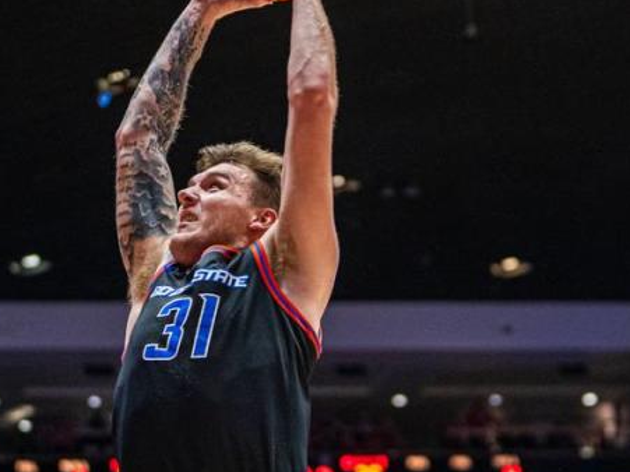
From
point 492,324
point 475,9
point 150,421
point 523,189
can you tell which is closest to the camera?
point 150,421

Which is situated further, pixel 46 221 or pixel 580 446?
pixel 580 446

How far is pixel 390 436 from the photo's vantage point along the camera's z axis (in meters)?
28.8

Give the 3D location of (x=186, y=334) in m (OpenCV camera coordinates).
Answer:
(-0.26, 0.20, 3.78)

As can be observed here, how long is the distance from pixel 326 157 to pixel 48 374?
24.6m

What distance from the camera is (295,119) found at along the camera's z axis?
3.77 m

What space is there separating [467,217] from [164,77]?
60.7 ft

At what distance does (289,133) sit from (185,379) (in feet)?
1.72

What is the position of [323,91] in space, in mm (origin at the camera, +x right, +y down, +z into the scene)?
(17, -288, 3782)

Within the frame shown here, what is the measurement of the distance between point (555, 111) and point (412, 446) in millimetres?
14142

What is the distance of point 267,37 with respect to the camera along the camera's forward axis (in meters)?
16.9

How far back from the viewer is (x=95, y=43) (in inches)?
674

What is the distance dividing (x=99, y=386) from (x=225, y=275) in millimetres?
25431

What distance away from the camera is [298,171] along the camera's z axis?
374cm

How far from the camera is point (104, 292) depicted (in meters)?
26.1

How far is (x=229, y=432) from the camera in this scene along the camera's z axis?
3659 millimetres

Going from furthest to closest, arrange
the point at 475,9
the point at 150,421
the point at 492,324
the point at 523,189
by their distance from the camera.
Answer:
the point at 492,324 > the point at 523,189 > the point at 475,9 > the point at 150,421

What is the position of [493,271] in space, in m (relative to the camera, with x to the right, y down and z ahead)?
(2.42, 0.48, 25.66)

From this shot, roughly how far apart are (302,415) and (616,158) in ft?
58.2

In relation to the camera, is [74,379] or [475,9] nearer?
[475,9]

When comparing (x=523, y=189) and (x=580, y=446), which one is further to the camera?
(x=580, y=446)

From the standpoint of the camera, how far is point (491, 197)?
22.3 meters

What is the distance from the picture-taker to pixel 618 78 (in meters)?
18.8
